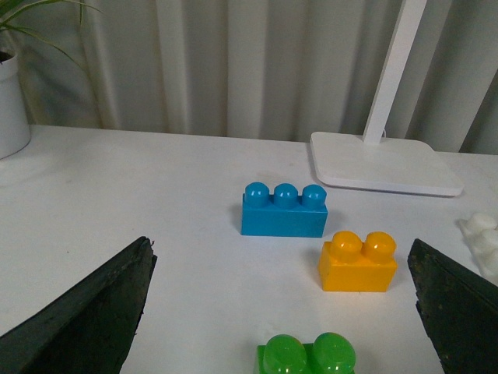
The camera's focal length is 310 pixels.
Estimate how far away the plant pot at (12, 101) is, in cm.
46.7
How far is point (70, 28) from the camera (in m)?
0.559
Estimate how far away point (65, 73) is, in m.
0.600
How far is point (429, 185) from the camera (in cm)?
44.8
